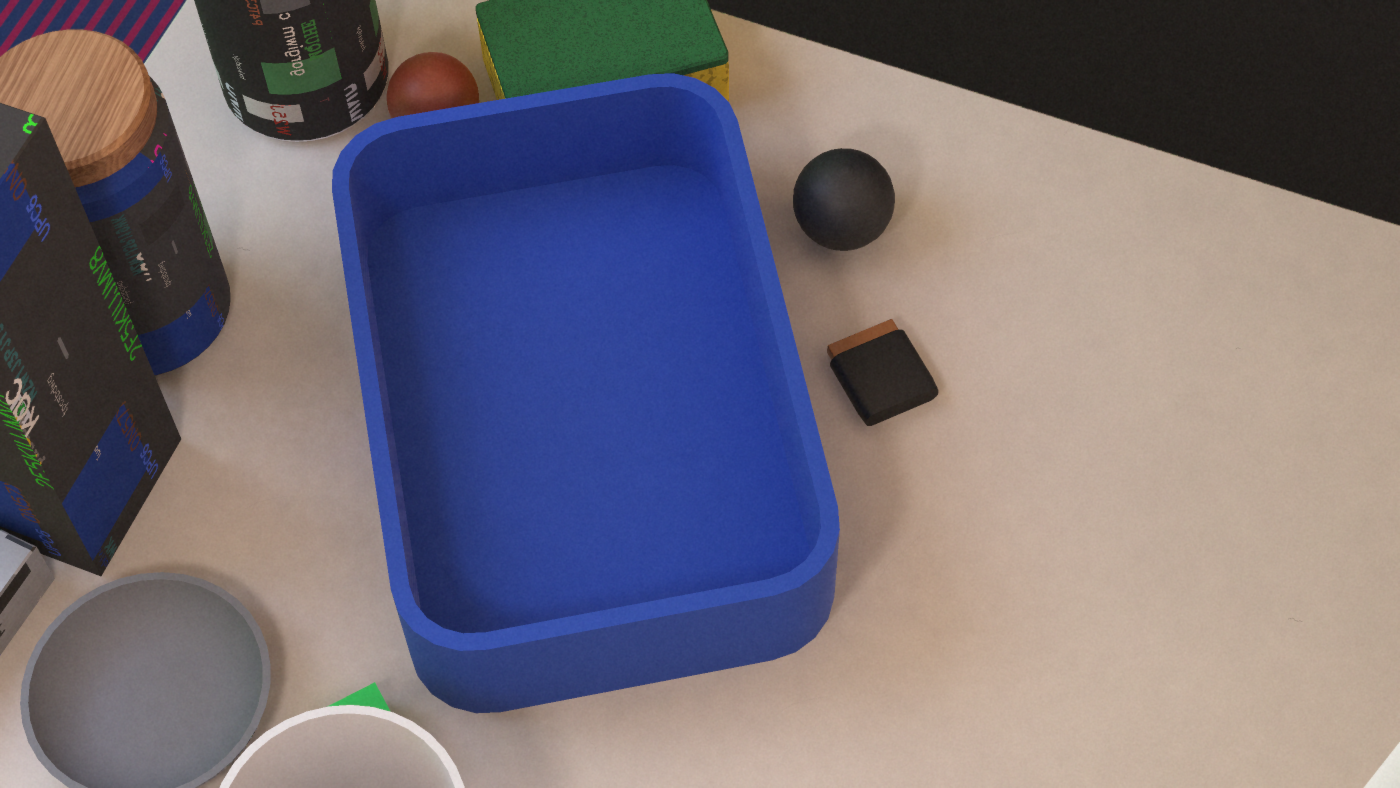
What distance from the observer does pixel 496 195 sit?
100.7 centimetres

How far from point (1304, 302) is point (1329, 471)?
8.0 cm

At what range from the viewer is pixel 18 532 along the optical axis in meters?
0.914

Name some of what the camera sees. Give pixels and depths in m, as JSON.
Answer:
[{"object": "jar", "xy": [128, 184], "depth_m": 0.858}]

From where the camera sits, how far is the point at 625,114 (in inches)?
38.49

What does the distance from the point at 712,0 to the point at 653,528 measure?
64.0 cm

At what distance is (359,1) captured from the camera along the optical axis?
975 millimetres

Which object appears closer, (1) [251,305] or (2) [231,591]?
(2) [231,591]

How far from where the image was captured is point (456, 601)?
0.910 meters

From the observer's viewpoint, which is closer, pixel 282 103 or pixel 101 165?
pixel 101 165

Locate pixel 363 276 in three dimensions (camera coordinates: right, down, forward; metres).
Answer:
(-0.134, -0.047, 0.931)

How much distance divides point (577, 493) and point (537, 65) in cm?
19.2

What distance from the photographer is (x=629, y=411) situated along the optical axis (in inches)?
37.46

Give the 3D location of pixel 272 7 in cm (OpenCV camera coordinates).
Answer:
(-17.2, -15.6, 94.3)

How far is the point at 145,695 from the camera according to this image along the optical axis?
0.891 m

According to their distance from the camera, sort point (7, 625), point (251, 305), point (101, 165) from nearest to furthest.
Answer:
point (101, 165) → point (7, 625) → point (251, 305)

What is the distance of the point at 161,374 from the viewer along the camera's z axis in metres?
0.967

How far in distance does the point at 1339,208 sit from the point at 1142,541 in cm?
18.7
